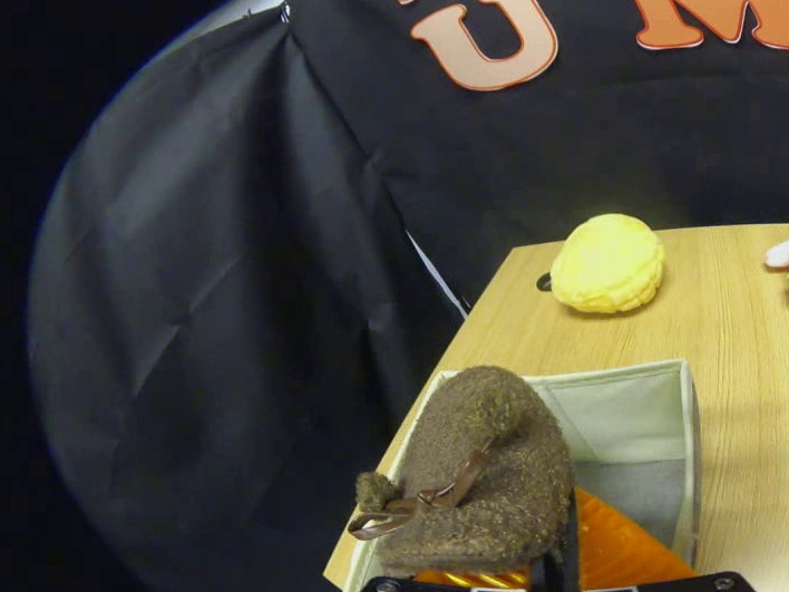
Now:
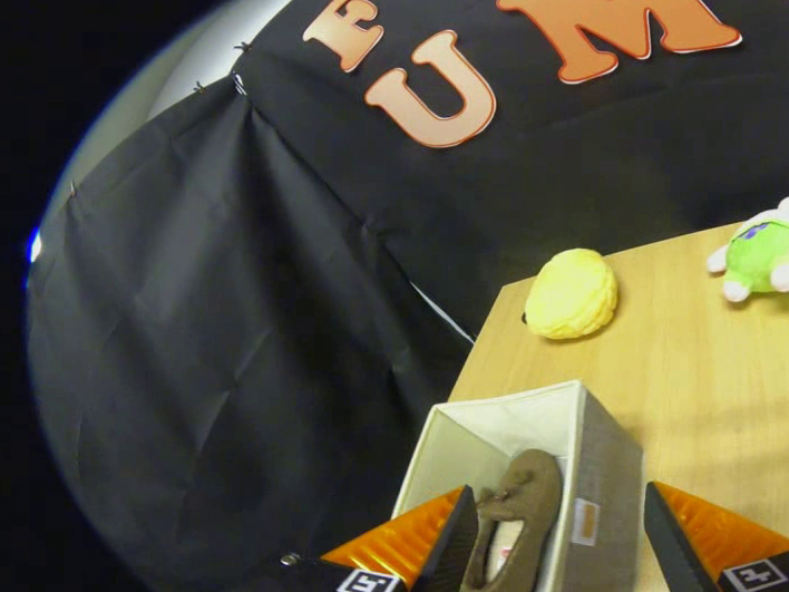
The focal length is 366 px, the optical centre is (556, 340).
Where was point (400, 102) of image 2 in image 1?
[449, 38]
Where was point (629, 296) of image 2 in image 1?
[672, 276]
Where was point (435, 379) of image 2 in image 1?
[410, 341]
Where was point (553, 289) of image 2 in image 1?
[591, 253]
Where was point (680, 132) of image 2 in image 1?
[749, 118]
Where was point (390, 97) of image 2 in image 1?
[440, 32]
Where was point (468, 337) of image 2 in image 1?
[457, 299]
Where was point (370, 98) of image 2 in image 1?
[417, 31]
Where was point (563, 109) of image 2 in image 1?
[627, 73]
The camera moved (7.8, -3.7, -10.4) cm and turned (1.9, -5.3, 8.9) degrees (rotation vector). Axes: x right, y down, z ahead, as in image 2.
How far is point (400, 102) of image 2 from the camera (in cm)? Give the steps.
In image 1: (449, 38)
Lens distortion: too large to triangulate
Depth ≈ 62.1 cm
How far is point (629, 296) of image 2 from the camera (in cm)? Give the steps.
In image 1: (672, 276)
Lens distortion: too large to triangulate
Depth ≈ 62.6 cm
